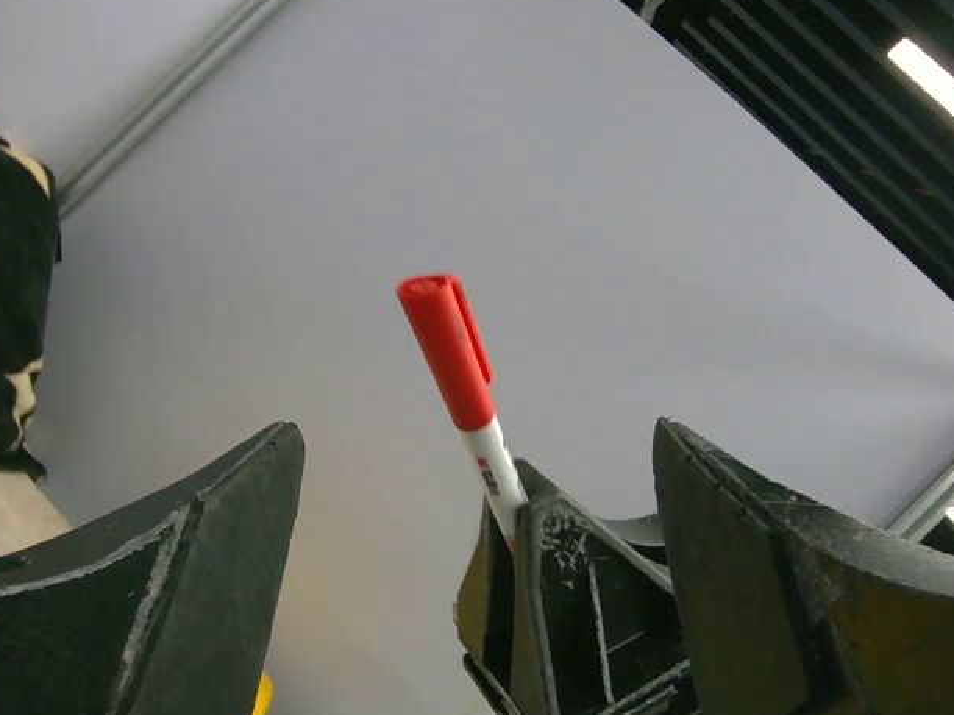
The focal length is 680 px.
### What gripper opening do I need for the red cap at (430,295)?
Approximately 13 millimetres.

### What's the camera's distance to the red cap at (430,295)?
145 millimetres or so.

